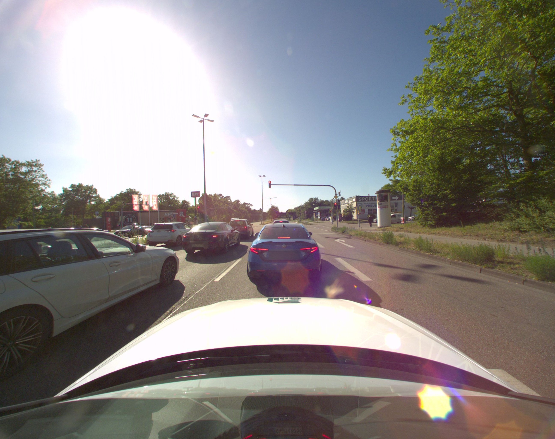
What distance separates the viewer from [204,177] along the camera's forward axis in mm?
26027

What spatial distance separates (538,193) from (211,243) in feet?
47.7

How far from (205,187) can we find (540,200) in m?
27.0

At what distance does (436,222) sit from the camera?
14.9 meters

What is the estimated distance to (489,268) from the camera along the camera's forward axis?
219 inches

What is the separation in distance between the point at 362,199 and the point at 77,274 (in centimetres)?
5752

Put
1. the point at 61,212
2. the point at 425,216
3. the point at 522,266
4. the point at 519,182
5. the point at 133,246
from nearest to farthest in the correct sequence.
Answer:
1. the point at 133,246
2. the point at 522,266
3. the point at 519,182
4. the point at 425,216
5. the point at 61,212

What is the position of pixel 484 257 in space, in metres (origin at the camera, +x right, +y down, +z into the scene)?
(6.03, 1.15, 6.16)

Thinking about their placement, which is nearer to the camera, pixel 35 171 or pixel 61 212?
pixel 35 171

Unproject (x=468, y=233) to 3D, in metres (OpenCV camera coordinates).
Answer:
(10.18, 0.84, 11.27)

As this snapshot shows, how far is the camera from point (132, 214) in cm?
6709

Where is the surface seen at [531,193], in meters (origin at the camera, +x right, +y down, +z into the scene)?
(11.73, -1.14, 9.75)

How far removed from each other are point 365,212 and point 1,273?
58553 mm

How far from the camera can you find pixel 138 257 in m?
3.92

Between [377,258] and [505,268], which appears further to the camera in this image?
[377,258]

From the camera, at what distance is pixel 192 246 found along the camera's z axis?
28.2 ft

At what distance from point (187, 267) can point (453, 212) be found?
16650 millimetres

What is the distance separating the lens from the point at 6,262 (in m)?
2.15

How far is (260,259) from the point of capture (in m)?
4.68

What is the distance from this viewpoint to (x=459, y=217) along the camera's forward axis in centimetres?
1403

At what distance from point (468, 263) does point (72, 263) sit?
9094 millimetres

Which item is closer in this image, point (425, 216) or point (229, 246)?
point (229, 246)

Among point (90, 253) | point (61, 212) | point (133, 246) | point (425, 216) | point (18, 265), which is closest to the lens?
point (18, 265)
